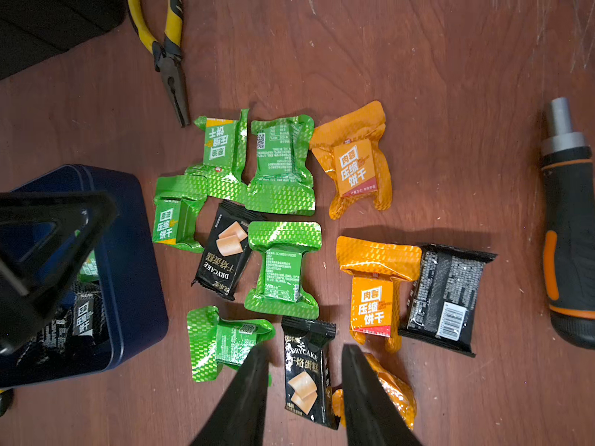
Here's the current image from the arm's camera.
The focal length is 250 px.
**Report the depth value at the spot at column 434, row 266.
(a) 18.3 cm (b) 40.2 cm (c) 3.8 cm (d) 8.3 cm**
a

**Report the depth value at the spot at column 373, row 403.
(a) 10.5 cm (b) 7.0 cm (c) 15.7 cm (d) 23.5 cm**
b

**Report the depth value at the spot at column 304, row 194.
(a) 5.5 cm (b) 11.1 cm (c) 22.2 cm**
c

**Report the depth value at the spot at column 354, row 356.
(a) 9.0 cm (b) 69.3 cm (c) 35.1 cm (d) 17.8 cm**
a

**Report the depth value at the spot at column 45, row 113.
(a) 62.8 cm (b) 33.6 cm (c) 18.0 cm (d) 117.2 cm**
b

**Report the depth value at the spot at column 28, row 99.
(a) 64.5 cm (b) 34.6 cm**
b

